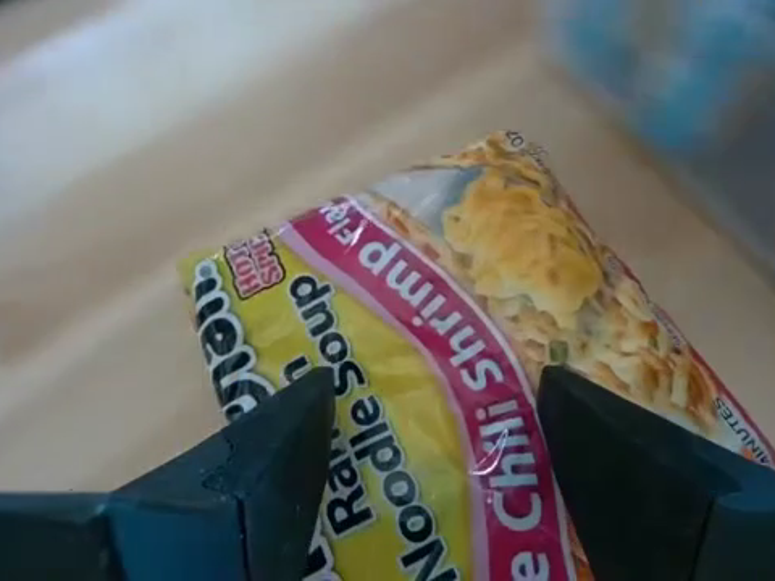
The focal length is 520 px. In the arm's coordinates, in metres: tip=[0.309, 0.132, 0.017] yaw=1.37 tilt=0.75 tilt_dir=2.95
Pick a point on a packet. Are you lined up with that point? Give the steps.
Packet: at (438, 284)
Spot straight below the gripper: (433, 396)
Error right in the picture: about 0.003 m
Error up in the picture: about 0.026 m
Picture right, in the arm's axes = (cos(yaw), sin(yaw)) = (cos(1.37), sin(1.37)) = (0.199, 0.980)
Picture up, in the arm's axes = (-sin(yaw), cos(yaw)) = (-0.980, 0.199)
Move = error right * picture right + error up * picture up = 0.003 * (0.199, 0.980) + 0.026 * (-0.980, 0.199) = (-0.025, 0.008) m
Target = tip + move = (0.309, 0.132) + (-0.025, 0.008) = (0.284, 0.140) m
Length of the move = sqrt((-0.025)^2 + 0.008^2) = 0.026 m
Lined up (within 0.02 m)? 0.026 >= 0.02, so no
